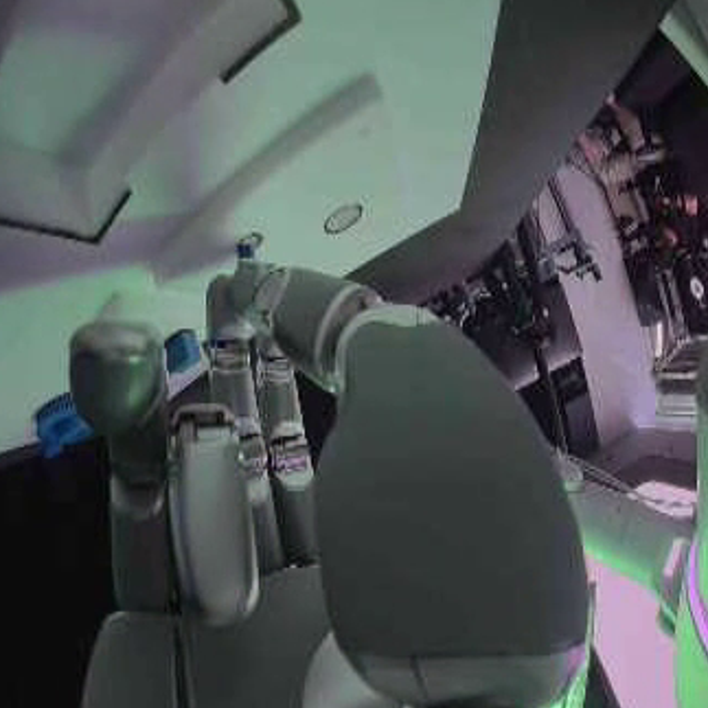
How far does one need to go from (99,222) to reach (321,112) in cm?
7.3

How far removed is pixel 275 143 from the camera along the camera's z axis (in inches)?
3.52

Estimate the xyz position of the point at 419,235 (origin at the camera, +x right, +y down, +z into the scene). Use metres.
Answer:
(0.060, -0.087, 0.259)

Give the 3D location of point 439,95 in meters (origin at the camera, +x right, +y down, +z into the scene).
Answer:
(0.037, -0.088, 0.106)

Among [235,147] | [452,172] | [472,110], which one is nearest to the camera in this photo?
[235,147]

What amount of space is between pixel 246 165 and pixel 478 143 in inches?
5.43

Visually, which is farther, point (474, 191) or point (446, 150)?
point (474, 191)

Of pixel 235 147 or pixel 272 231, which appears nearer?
pixel 235 147

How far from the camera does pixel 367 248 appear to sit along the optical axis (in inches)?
8.72

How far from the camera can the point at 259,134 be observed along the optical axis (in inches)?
3.28

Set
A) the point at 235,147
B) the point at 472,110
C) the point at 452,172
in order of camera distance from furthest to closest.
1. the point at 452,172
2. the point at 472,110
3. the point at 235,147

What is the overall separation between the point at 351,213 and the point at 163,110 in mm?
117

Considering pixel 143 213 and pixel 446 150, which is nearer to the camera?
pixel 143 213

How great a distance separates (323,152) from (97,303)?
11.2 cm

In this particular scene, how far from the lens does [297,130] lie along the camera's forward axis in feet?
0.29

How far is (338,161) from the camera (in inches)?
4.45

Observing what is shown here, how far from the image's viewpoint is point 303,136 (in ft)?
0.30

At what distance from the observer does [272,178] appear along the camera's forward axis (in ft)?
0.33

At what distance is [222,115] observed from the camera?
0.228ft

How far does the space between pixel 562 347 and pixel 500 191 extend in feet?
4.32

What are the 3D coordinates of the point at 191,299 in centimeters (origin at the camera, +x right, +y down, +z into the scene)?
(-8.9, -2.6, 14.7)

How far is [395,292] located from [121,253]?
380 mm

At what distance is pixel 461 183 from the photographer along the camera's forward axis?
193 millimetres
